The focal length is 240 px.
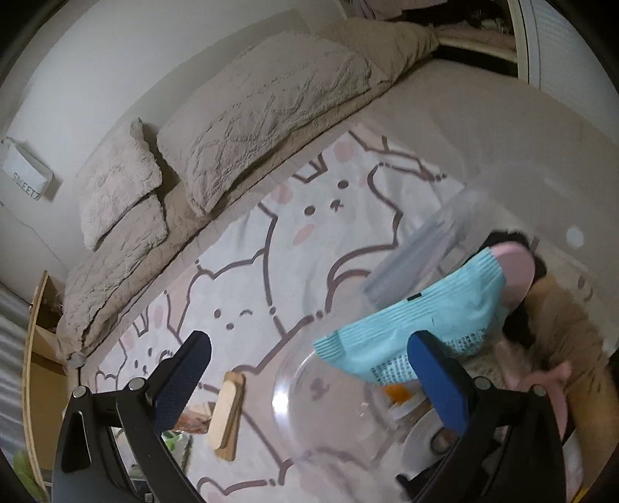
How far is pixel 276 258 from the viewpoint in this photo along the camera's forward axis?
0.438 meters

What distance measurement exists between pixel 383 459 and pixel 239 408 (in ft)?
0.780

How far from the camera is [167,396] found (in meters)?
0.066

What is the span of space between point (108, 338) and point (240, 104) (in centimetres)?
86.3

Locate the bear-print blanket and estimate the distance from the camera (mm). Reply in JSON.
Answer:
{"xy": [248, 278], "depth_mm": 446}

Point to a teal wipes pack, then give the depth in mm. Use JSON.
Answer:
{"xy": [421, 321], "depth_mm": 112}

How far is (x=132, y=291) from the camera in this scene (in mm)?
588

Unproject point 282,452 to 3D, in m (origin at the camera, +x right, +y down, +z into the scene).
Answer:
(-0.036, 0.277, 0.271)

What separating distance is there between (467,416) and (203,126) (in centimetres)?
73.8

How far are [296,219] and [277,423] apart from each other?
363 mm

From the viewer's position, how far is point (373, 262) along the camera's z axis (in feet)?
1.163

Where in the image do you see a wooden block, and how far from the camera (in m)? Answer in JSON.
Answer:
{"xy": [228, 410], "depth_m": 0.317}

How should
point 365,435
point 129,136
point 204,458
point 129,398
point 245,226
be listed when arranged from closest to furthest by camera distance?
1. point 129,398
2. point 365,435
3. point 204,458
4. point 245,226
5. point 129,136

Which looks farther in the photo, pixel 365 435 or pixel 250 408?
pixel 250 408

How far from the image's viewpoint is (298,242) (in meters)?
0.432

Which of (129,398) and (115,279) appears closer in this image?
(129,398)

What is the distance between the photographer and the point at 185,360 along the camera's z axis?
8.5cm

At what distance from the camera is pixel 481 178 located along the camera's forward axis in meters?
0.318

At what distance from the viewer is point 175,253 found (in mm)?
598

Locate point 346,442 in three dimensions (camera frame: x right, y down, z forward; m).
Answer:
(0.052, 0.234, 0.249)

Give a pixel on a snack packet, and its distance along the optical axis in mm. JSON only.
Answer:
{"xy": [193, 418], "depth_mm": 325}
